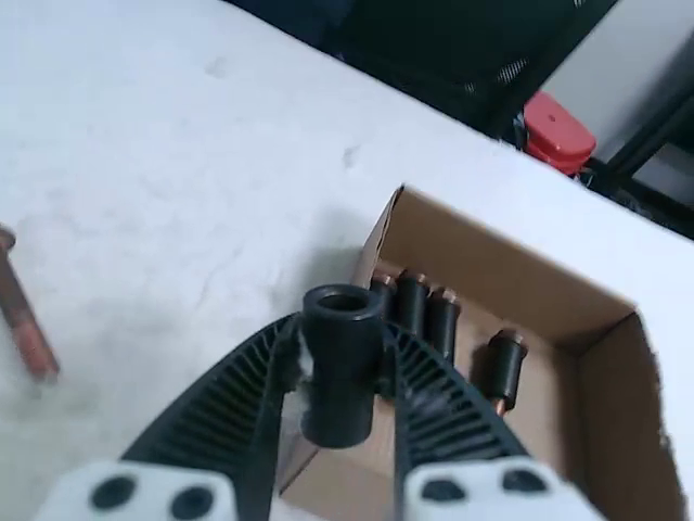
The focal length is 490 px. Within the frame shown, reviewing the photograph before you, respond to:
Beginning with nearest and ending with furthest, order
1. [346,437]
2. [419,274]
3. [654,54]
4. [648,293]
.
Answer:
[346,437] → [419,274] → [648,293] → [654,54]

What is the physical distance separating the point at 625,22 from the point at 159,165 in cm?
198.1

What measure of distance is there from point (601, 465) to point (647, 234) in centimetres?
28.6

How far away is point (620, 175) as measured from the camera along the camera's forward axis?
6.609 feet

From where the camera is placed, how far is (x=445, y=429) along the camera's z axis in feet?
0.300

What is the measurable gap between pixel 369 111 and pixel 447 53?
274 mm

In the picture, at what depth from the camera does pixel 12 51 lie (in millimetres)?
284

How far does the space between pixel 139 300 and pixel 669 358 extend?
0.347 meters

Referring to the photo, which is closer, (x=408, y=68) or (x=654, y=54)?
(x=408, y=68)

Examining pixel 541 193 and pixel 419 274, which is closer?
pixel 419 274

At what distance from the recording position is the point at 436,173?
0.378m

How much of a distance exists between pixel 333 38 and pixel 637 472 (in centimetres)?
42.3

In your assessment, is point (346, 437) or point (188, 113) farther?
point (188, 113)

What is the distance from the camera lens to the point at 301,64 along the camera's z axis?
1.315ft

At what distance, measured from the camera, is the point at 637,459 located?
0.230 m

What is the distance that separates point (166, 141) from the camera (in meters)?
0.286

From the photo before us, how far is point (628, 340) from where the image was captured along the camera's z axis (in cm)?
27.3

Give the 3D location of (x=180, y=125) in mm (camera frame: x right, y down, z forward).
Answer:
(-108, -83, 299)

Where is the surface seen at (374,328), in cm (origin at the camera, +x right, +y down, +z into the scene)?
(0.4, 1.6, 11.9)

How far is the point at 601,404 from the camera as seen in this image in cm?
26.8

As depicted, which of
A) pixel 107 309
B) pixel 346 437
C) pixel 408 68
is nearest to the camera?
pixel 346 437

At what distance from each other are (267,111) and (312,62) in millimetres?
95

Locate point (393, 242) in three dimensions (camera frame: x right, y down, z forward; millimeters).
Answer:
(21, -11, 282)
